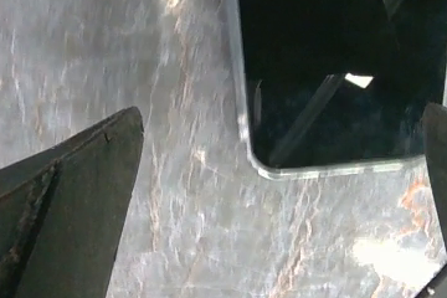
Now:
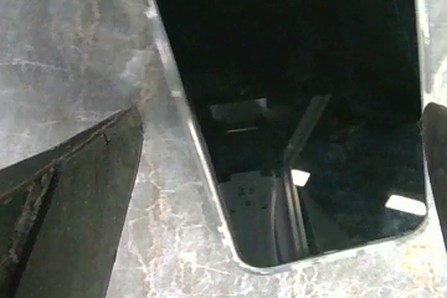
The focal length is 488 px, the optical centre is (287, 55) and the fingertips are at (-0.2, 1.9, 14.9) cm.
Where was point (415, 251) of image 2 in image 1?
[417, 188]
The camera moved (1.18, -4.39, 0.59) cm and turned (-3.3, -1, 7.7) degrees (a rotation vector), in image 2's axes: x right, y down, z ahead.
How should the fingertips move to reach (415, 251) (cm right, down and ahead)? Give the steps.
Same point in image 1: (417, 188)
Lens distortion: small
With the camera's turn undone = (417, 188) rotated by (3.3, 1, -7.7) degrees = (439, 140)
Parallax in y = 140 − 251 = -111 px
Pixels from centre = 140 − 55 = 85 px
Depth = (focal length × move down − pixels from centre × move ahead) / parallax = (488 × (-4.39) − 85 × 0.59) / (-111) = (-2142.32 − 50.15) / (-111) = -2192.47 / (-111) = 19.8 cm
Right of the camera = (x − centre x) × depth / focal length = (415 − 287) × 19.8 / 488 = 5.2 cm
Down from the camera = (y − centre y) × depth / focal length = (251 − 55) × 19.8 / 488 = 8.0 cm
Offset = (right, down, depth) − fingertips = (5.2, 8.0, 19.8) − (-0.2, 1.9, 14.9) = (5.4, 6.1, 4.9) cm
Would the fingertips close on that exact spot? no
